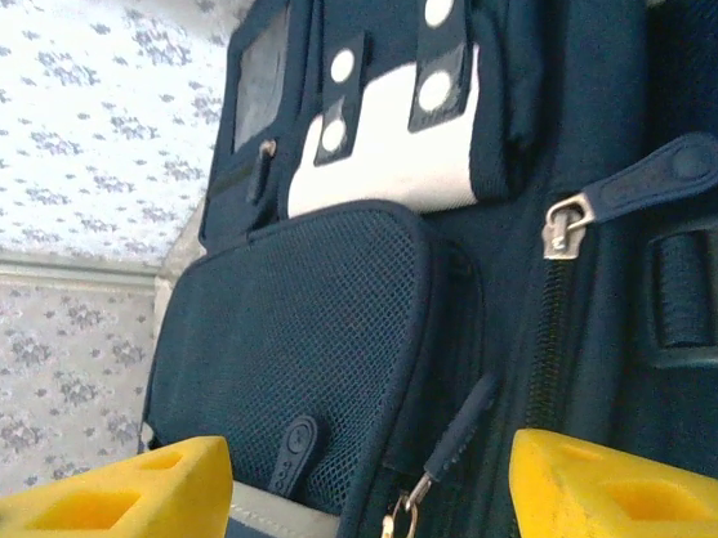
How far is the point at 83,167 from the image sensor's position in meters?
0.56

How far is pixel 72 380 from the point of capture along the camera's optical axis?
736 mm

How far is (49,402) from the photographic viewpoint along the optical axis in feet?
2.33

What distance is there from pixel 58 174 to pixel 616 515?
25.40 inches

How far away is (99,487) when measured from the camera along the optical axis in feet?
0.24

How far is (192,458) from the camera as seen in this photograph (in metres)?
0.08

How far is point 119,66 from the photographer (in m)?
0.44

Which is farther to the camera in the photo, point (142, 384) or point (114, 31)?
point (142, 384)

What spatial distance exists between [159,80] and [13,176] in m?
0.24

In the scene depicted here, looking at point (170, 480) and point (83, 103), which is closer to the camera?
point (170, 480)

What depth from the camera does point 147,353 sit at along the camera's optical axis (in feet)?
2.64

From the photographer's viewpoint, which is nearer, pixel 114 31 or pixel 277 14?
pixel 277 14

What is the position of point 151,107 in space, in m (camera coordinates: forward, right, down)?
(0.487, -0.201, -0.157)

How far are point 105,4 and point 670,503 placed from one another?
0.46m

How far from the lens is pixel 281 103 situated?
27.2 cm

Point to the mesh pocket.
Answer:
(299, 345)

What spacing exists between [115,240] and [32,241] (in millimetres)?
108

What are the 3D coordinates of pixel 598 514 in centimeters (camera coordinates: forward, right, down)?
(6.2, 3.0, 3.1)
